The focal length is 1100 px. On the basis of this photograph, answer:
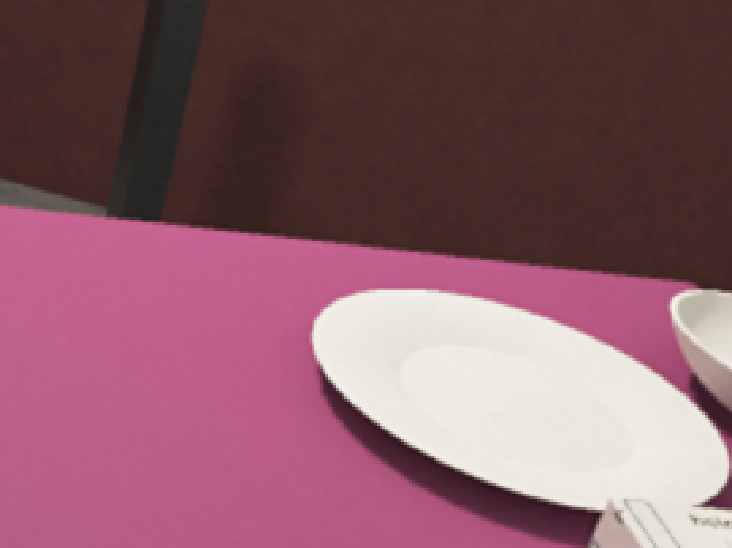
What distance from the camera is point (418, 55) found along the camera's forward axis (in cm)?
290.9

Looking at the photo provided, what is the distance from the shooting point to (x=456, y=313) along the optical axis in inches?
24.41

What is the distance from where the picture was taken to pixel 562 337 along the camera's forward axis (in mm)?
629

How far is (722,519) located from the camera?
33.9 centimetres

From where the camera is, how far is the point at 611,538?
0.329 m

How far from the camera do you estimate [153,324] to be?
1.736 feet
